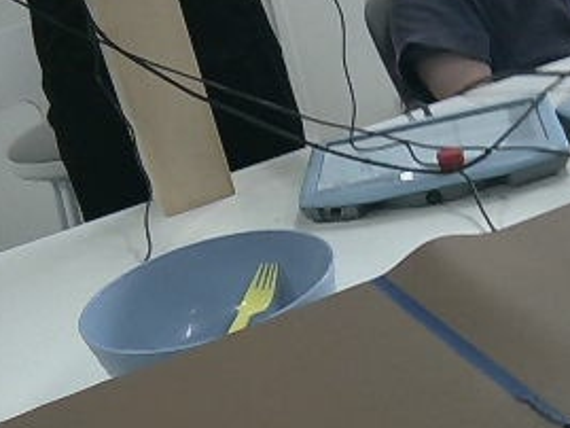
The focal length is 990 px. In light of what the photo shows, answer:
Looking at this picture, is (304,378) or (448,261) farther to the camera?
(448,261)

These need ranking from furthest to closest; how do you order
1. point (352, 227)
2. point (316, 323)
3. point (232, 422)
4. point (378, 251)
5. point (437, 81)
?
point (437, 81), point (352, 227), point (378, 251), point (316, 323), point (232, 422)

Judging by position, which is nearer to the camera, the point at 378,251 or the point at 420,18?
the point at 378,251

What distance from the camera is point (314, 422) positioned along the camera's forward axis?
1.686ft

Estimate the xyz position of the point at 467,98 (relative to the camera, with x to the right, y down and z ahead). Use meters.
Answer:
(0.256, -0.161, 1.389)

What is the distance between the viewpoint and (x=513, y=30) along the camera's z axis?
1.638m

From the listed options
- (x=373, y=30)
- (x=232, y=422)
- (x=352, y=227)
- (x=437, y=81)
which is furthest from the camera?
(x=373, y=30)

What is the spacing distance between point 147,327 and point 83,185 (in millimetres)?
735

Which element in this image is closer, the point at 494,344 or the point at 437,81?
the point at 494,344

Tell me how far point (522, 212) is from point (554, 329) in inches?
17.07

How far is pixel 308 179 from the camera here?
112.4 centimetres

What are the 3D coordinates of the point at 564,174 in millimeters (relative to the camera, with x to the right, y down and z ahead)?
(289, -41, 1011)

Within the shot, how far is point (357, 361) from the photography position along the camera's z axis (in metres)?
0.564

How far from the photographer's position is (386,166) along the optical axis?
1048 millimetres

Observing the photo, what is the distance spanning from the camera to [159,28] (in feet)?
3.835

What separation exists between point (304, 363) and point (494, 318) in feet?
0.378

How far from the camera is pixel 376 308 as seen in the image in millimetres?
618

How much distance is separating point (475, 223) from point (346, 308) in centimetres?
36.5

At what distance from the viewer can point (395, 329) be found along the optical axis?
1.929ft

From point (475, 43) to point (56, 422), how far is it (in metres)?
1.175

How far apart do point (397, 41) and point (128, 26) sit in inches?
23.97

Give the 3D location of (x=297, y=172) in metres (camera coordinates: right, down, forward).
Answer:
(0.017, -0.051, 1.256)

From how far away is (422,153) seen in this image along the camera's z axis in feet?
3.599
